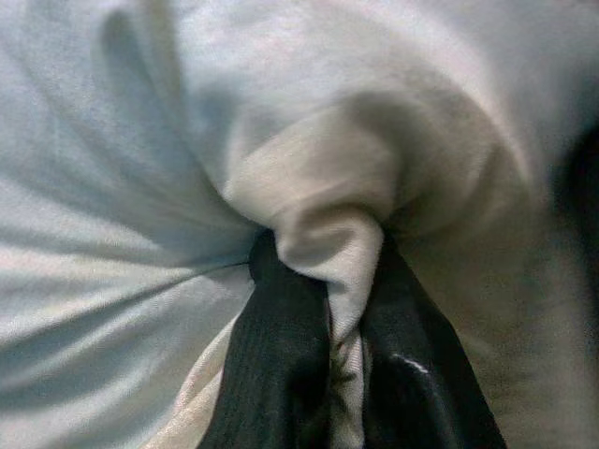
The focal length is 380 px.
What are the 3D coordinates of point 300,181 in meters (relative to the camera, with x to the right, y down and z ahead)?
(0.000, -0.006, 0.060)

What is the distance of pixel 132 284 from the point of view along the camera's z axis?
94 millimetres

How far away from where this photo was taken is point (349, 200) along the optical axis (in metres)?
0.063

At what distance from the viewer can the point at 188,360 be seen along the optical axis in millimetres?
93

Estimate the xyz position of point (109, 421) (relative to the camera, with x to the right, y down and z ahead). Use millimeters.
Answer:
(-43, 46, 88)

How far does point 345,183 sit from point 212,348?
0.154ft

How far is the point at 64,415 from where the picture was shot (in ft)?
0.289

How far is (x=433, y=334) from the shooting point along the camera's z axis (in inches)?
2.41

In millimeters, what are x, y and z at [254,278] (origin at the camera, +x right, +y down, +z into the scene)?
(-8, 11, 73)

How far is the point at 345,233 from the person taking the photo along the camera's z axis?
0.063 metres

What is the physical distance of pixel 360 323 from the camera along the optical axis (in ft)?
0.214

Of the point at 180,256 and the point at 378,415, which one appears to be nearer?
the point at 378,415

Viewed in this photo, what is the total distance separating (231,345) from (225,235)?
0.096ft

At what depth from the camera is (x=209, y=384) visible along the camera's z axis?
0.266 feet

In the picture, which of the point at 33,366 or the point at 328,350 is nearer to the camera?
the point at 328,350

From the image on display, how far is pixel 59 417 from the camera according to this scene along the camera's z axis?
8.9cm

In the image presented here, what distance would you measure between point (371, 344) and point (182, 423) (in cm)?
4.3

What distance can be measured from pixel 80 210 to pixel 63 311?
24mm

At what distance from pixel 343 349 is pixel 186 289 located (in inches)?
2.02

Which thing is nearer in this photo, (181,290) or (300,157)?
(300,157)

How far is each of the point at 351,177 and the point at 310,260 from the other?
15mm
